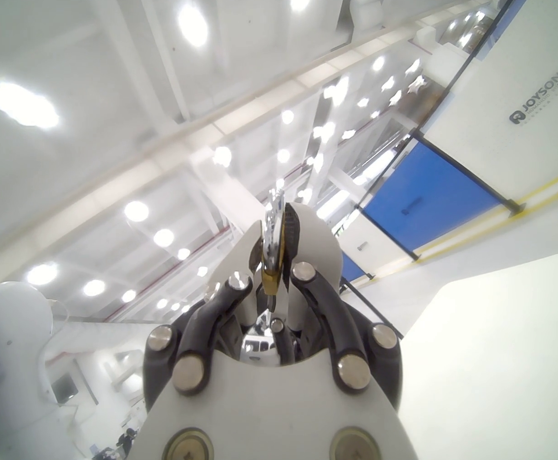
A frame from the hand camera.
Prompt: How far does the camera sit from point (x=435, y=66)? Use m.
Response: Around 5.22 meters

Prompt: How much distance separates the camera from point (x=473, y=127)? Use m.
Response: Around 1.69 meters

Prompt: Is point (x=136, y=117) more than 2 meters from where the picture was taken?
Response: Yes

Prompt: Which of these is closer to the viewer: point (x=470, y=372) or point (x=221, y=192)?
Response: Point (x=470, y=372)

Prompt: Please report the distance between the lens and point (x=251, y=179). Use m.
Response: Around 5.53 meters

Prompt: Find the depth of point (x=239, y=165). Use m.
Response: Around 4.94 meters

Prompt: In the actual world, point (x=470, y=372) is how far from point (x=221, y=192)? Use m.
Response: Around 3.69 meters

